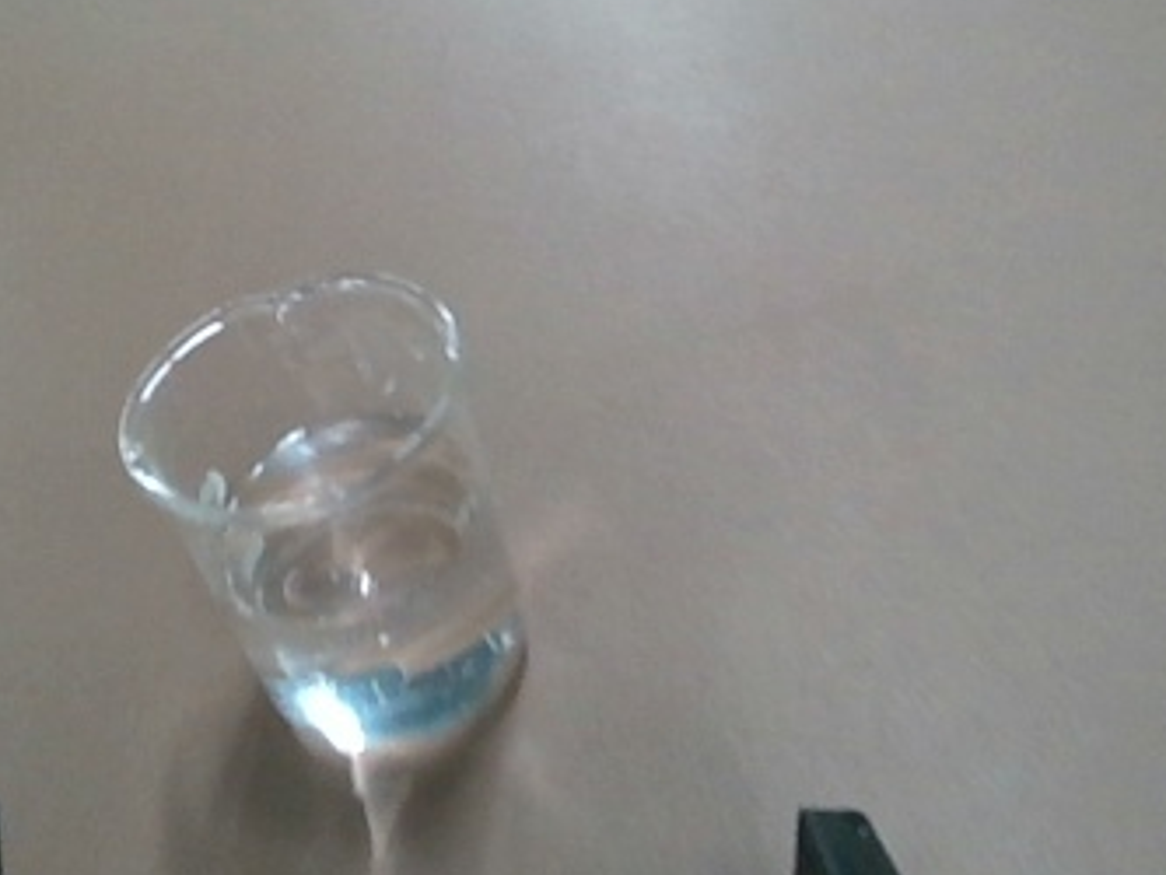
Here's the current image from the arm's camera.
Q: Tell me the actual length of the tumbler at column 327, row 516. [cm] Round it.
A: About 7 cm
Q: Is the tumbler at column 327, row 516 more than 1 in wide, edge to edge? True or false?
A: True
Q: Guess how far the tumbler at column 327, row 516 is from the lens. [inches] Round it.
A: About 7 in
